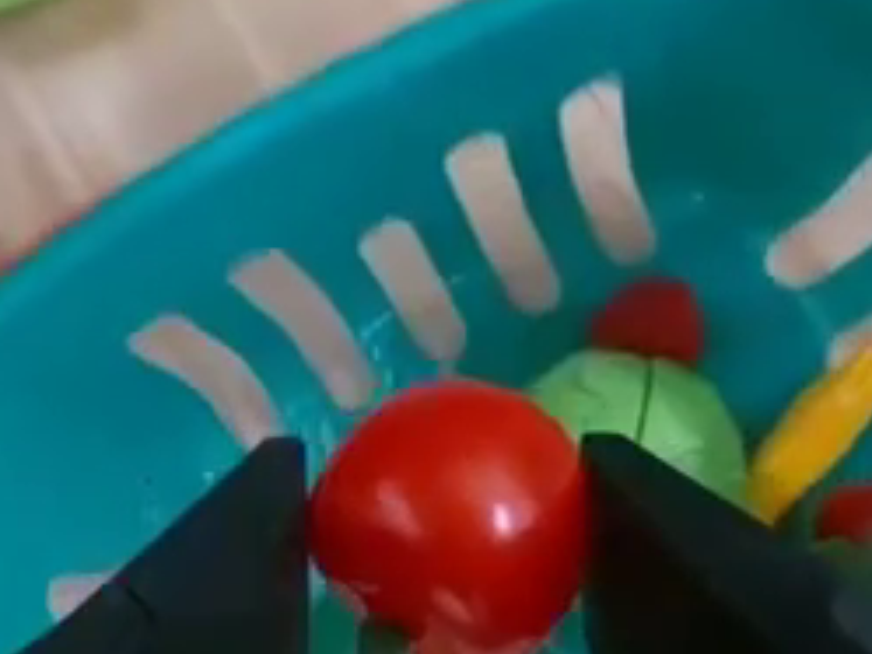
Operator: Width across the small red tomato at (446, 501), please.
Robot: 2.3 centimeters
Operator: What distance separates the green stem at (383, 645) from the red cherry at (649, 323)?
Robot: 17.3 centimeters
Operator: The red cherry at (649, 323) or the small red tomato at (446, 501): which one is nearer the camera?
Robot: the small red tomato
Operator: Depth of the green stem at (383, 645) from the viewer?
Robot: 10.0 centimeters
